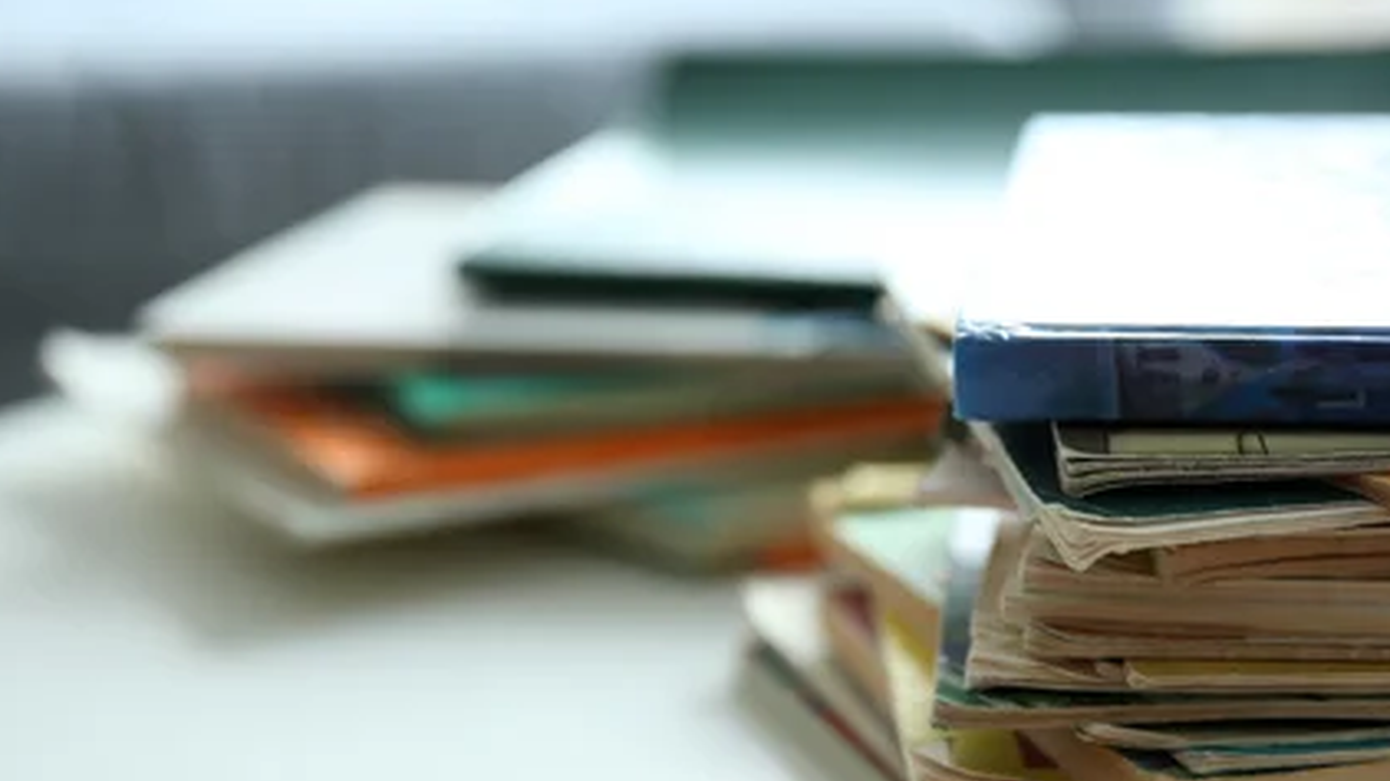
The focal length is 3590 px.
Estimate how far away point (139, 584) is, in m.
0.952
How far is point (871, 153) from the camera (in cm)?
103.9
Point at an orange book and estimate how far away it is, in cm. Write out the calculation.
Position in the image: (578, 456)
Edge pixels: (215, 403), (933, 430)
Apparent size = sqrt((933 - 215)^2 + (430 - 403)^2) = 719 px
Actual size ≈ 19.3 cm
Depth = focal length * actual size / apparent size = 3590 * 19.3 / 719 = 96.4 cm
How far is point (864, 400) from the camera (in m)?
0.978
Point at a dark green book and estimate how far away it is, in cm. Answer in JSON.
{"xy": [917, 149], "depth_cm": 103.7}
